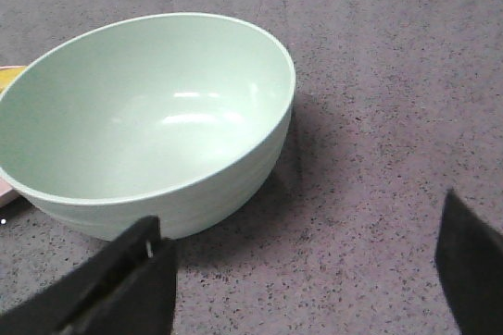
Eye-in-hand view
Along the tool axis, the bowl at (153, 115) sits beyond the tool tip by 10.8 in.
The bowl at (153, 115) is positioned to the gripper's left.
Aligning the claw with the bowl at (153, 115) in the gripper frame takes 5.0 in left and 2.5 in down.
